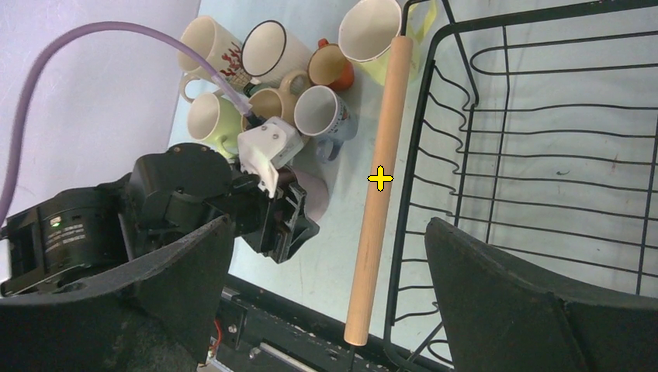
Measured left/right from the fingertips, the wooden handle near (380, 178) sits 4.0cm to the right.
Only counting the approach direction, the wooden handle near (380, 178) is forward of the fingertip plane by 8.9cm.
